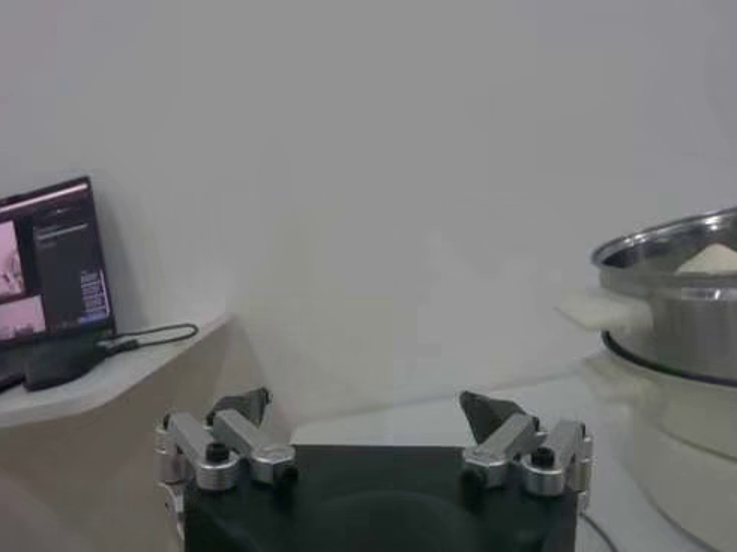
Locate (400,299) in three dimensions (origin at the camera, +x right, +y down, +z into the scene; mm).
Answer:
(46, 35, 749)

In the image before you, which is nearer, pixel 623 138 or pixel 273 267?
pixel 623 138

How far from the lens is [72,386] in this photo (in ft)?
1.647

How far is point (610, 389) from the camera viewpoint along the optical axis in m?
0.396

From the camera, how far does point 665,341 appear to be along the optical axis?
350 mm

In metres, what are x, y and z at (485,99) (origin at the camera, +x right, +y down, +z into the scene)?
(0.163, -0.247, 0.699)

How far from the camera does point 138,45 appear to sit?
0.755 metres

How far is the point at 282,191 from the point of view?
754mm

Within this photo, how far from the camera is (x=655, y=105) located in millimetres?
670

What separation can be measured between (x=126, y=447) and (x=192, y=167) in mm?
498

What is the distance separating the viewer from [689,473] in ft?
1.202

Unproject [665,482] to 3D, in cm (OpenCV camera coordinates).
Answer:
(23.3, 16.2, 39.3)

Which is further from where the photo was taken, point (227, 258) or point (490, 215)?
point (227, 258)

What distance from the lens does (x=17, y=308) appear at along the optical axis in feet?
2.584

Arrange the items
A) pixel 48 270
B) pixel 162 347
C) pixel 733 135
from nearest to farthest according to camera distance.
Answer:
pixel 162 347
pixel 733 135
pixel 48 270

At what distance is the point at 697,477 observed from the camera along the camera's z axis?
362 mm

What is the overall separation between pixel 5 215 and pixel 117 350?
1.276 ft

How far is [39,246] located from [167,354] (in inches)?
15.72

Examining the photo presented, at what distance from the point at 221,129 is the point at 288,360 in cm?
37.6

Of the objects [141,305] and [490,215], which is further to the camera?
[141,305]

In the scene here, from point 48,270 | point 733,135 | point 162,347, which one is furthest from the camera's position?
point 48,270

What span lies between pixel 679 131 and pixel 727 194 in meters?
0.104

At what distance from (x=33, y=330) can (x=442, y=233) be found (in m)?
0.677
